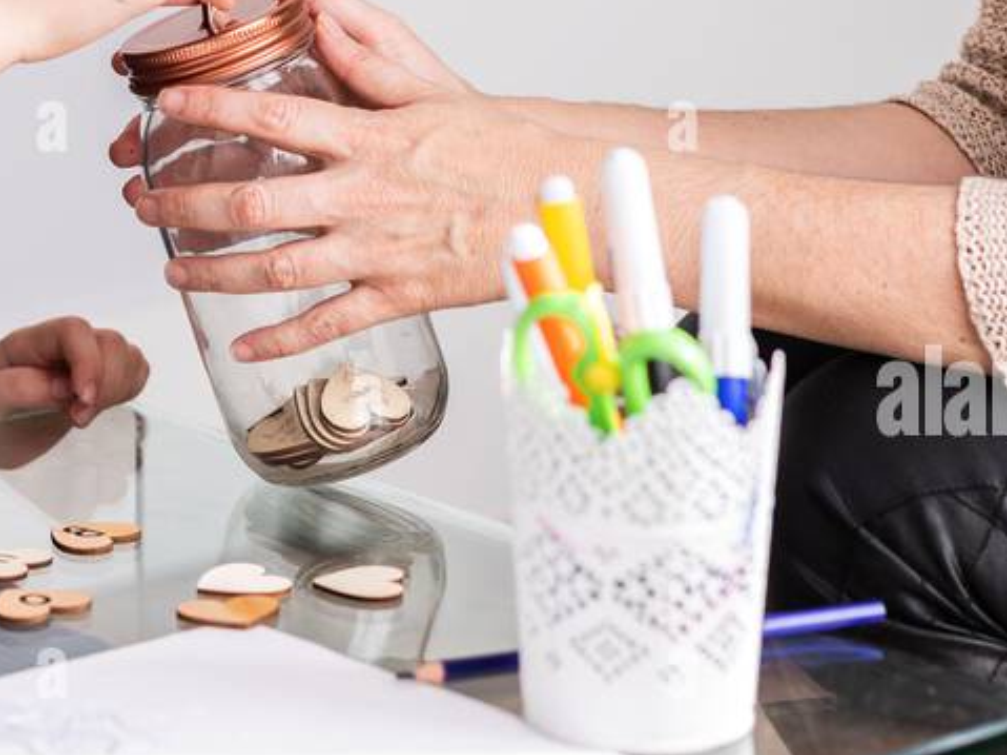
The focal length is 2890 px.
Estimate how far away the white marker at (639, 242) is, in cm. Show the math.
Opposite edges: (619, 149), (650, 331)
True size across the line of sight ≈ 5.4 cm
Size in the image = √((650 − 619)² + (331 − 149)²) = 185 px
Depth = focal length × true size ÷ size in the image = 2890 × 5.4 ÷ 185 = 84.4 cm
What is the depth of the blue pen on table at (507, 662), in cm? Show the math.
Opposite edges: (411, 677), (885, 613)
True size across the line of sight ≈ 15.2 cm
Size in the image = √((885 − 411)² + (677 − 613)²) = 478 px
Depth = focal length × true size ÷ size in the image = 2890 × 15.2 ÷ 478 = 91.9 cm
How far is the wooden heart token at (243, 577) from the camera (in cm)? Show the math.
Opposite edges: (197, 580), (293, 582)
True size across the line of sight ≈ 3.3 cm
Size in the image = √((293 − 197)² + (582 − 580)²) = 96 px
Depth = focal length × true size ÷ size in the image = 2890 × 3.3 ÷ 96 = 99.3 cm
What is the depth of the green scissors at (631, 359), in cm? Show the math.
Opposite edges: (514, 325), (712, 391)
True size across the line of sight ≈ 6.0 cm
Size in the image = √((712 − 514)² + (391 − 325)²) = 209 px
Depth = focal length × true size ÷ size in the image = 2890 × 6.0 ÷ 209 = 83.0 cm
